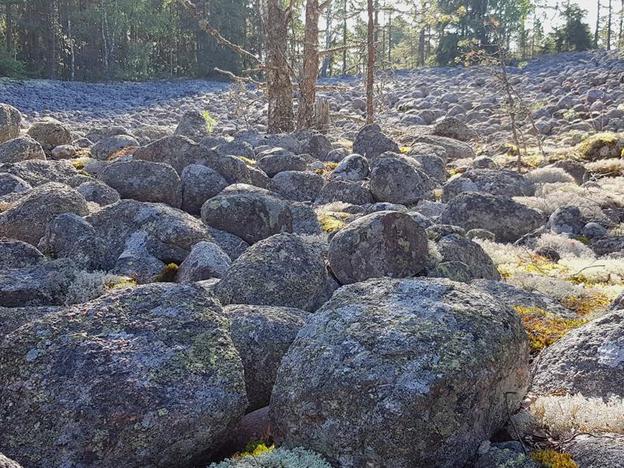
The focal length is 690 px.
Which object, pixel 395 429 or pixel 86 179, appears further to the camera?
pixel 86 179

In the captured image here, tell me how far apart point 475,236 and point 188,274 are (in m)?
4.36

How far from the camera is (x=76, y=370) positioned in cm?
351

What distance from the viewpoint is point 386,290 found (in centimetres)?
402

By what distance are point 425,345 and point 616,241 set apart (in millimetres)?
7555

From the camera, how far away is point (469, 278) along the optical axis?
22.5ft

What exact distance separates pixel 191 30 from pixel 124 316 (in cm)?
5613

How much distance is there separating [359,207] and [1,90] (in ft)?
102

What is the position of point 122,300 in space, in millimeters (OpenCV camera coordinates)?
(-1064, 377, 3990)

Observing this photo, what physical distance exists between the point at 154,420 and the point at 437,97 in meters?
38.5

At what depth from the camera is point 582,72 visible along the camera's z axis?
1684 inches

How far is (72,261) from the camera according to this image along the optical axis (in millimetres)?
6688

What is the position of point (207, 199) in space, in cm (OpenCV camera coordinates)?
(-152, -51, 1021)

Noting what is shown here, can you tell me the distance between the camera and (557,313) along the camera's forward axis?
581 cm

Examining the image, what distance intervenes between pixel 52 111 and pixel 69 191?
26.2 metres

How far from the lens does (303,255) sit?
6.32m

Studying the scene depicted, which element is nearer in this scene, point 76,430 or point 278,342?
point 76,430

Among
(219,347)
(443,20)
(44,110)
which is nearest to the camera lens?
(219,347)

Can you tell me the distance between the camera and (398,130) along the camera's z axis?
24.2 metres

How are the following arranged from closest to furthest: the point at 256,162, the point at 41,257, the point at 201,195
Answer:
the point at 41,257
the point at 201,195
the point at 256,162

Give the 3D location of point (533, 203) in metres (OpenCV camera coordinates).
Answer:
(3.85, -0.54, 11.77)

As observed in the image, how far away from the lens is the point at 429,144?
19006 mm

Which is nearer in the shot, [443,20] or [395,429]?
[395,429]
